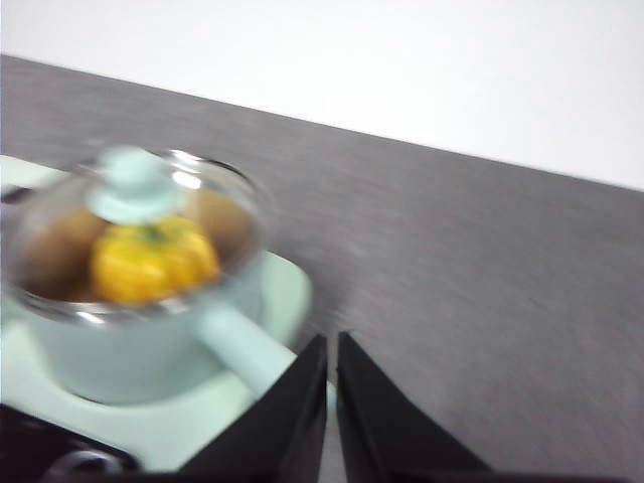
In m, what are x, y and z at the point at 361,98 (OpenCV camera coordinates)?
(0.048, -0.214, 0.686)

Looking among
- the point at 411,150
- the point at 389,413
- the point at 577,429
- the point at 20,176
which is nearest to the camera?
the point at 389,413

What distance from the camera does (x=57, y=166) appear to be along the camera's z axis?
0.577 m

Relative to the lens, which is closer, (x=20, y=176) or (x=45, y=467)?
(x=45, y=467)

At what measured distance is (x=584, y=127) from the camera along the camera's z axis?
0.616 meters

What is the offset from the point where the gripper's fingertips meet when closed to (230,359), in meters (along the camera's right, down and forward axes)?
(-0.055, 0.036, 0.124)

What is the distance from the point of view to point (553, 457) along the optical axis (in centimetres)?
33.5

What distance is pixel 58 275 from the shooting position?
30.9 centimetres

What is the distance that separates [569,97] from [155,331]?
0.590 metres

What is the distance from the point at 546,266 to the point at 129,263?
0.420 meters

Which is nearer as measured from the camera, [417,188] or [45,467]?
[45,467]

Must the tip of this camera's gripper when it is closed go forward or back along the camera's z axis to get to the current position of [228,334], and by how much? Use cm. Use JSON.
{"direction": "forward", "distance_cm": 12.8}

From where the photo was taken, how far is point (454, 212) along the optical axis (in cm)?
56.6

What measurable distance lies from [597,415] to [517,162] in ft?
1.334

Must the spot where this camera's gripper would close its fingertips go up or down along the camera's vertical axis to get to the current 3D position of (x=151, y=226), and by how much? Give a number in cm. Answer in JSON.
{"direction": "up", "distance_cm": 3.9}

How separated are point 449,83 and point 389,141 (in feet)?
0.389

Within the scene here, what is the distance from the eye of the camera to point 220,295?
25.1 cm

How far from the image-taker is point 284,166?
0.617m

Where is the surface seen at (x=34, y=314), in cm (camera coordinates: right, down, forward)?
(-15.2, 3.8, 23.4)

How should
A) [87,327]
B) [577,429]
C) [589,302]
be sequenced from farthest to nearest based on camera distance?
[589,302] > [577,429] > [87,327]

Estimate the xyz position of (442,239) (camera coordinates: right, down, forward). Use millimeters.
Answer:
(129, 0, 521)

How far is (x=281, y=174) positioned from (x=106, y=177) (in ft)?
1.176

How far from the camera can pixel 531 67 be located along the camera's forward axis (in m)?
0.591

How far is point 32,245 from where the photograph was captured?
0.287 meters

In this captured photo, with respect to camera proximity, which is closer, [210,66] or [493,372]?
[493,372]

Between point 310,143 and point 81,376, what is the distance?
479 mm

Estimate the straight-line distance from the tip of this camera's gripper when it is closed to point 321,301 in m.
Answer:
0.312
